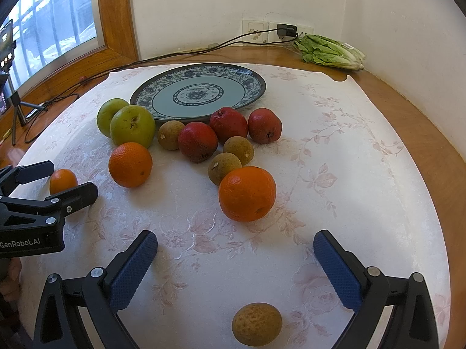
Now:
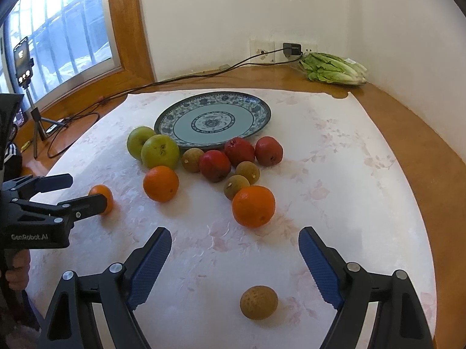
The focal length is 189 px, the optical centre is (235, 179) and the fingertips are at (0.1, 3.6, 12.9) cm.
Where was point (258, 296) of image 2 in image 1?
[257, 321]
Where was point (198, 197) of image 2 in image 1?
[177, 181]
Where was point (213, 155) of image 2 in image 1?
[195, 127]
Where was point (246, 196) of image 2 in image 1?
[239, 181]
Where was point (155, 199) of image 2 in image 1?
[123, 184]
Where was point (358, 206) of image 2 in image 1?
[369, 195]
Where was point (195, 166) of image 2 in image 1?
[173, 142]
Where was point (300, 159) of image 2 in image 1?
[300, 138]
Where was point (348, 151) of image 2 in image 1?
[354, 132]
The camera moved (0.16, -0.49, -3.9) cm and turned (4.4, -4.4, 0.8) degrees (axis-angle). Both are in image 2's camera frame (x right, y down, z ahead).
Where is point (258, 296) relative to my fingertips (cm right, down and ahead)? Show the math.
Same point in image 1: (257, 321)
Lens distortion: too large to triangulate
Depth by eye ≈ 10.0 cm
Right of the camera ≈ 1.4 cm
Down from the camera ≈ 7.3 cm
Offset = (right, down, depth) − fingertips = (1.4, 7.3, 10.0) − (0.1, 3.6, 12.9) = (1.3, 3.7, -2.9) cm
Between the fingers? no
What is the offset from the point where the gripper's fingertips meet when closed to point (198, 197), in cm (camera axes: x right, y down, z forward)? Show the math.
Same point in image 1: (177, 181)
Lens distortion: small
With the camera's turn undone = (177, 181) rotated by (-4.4, 4.4, -0.8) degrees = (192, 196)
Parallax in x = 192 − 198 = -6 px, too small to triangulate
Depth by eye ≈ 18.6 cm
Right of the camera = (x − centre x) × depth ÷ focal length = (198 − 235) × 18.6 ÷ 189 = -3.6 cm
Down from the camera = (y − centre y) × depth ÷ focal length = (197 − 179) × 18.6 ÷ 189 = 1.8 cm
Offset = (right, down, depth) − fingertips = (-3.6, 1.8, 18.6) − (0.1, 3.6, 12.9) = (-3.7, -1.8, 5.7) cm
Between the fingers? no
